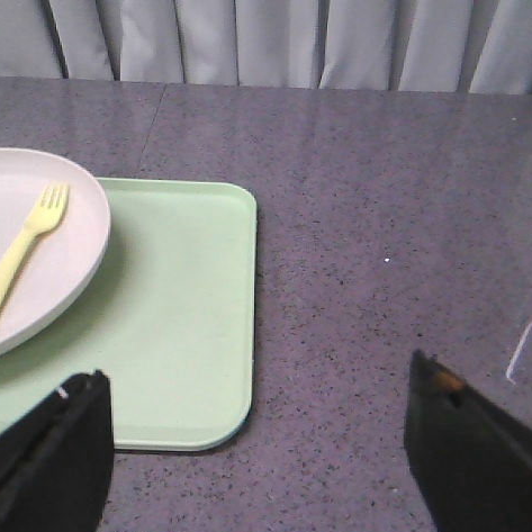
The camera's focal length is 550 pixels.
How far must the end effector move forward until its tips are level with the tray located at [162, 319] (centimetres)?
25.2 centimetres

Figure out whether the tray located at [162, 319] lies left or right of the hand.
left

